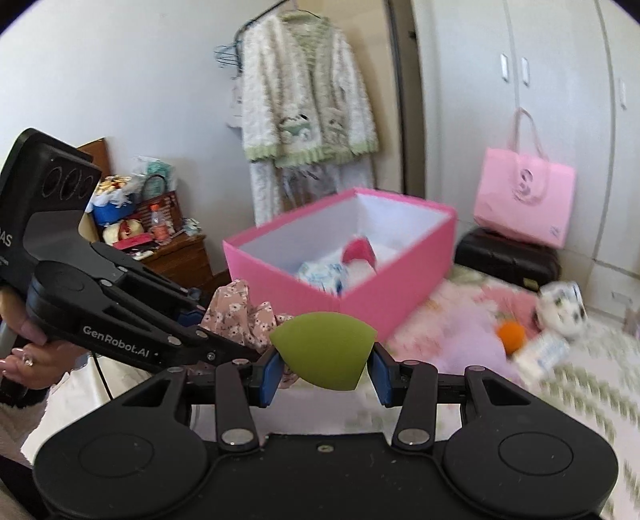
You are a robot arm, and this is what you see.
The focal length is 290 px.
what is distance of the wooden cabinet located at column 180, row 256 to the camera
Use millimetres. A rough figure will do.
1137 mm
what is distance of the fluffy cream cardigan located at column 306, row 100 to the camera
Use millimetres. A rough figure will do.
931 mm
what is distance of the green sponge located at column 326, row 350 to the camera
Use millimetres. A rough figure will do.
130 mm
what is distance of the open pink box located at column 360, row 296 to the camera
Use millimetres. A rough figure will do.
270 mm
